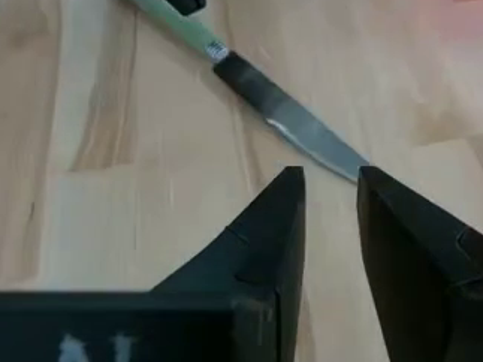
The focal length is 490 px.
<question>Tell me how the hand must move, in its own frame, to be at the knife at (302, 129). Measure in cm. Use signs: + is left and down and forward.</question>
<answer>0.5, 4.0, 13.2</answer>
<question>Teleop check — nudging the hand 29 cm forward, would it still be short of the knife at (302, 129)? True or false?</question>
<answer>False</answer>
